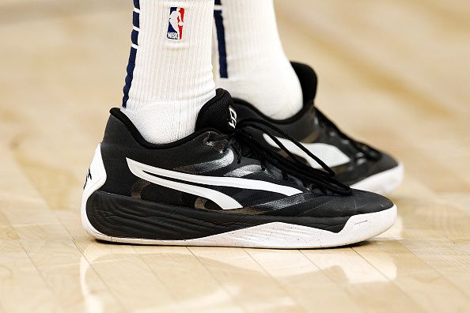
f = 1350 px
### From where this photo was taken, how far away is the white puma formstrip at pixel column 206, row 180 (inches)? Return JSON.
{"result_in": 55.3}

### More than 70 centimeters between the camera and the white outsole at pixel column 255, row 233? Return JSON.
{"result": true}

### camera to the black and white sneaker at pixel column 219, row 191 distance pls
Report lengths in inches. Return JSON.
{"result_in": 55.4}

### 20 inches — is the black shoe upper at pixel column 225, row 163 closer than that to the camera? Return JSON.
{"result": false}

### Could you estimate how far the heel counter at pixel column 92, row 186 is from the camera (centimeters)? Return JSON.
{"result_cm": 141.7}

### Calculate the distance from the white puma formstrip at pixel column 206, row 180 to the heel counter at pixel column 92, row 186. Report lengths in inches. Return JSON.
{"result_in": 4.7}

